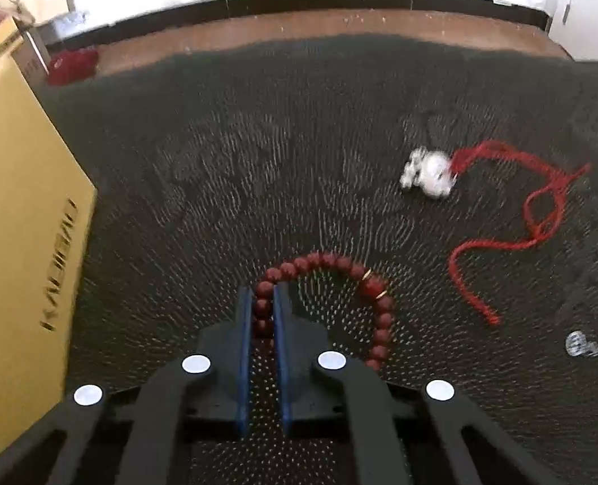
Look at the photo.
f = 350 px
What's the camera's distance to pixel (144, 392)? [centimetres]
6.4 centimetres.
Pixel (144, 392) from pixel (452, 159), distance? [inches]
8.0 inches.
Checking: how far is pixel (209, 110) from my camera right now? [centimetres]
22.9 centimetres.
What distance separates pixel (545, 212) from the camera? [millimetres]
179 millimetres.
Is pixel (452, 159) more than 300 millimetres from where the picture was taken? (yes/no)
No.
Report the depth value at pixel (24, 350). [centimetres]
10.8 centimetres.
